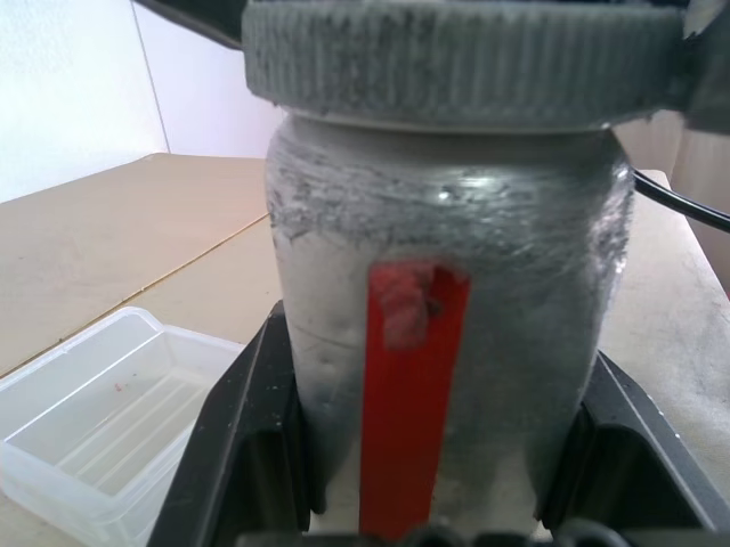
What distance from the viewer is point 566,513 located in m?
0.07

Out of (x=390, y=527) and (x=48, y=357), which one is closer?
(x=390, y=527)

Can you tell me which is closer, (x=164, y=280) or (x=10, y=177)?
(x=164, y=280)

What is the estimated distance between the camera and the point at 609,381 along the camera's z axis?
0.222ft

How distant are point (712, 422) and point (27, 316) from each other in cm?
41.9

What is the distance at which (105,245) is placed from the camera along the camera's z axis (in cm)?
43.3

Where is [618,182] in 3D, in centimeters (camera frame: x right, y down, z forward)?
(3.3, -1.2, 5.9)

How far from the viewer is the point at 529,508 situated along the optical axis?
2.60 inches

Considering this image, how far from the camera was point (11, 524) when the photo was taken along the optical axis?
173 millimetres

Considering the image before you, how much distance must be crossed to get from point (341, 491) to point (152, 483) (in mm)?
106

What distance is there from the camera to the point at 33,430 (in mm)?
195

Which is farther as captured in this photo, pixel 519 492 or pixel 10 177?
pixel 10 177

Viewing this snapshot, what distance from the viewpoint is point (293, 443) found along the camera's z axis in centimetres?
6.1

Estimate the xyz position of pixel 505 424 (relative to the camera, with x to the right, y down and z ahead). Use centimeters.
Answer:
(1.7, 1.9, 5.7)

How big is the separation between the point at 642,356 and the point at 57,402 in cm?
29.4

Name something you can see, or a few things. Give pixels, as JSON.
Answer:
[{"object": "clear box", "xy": [103, 438]}, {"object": "jar", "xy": [440, 343]}]

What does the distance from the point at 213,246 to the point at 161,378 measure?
192 mm

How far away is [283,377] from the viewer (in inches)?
2.59
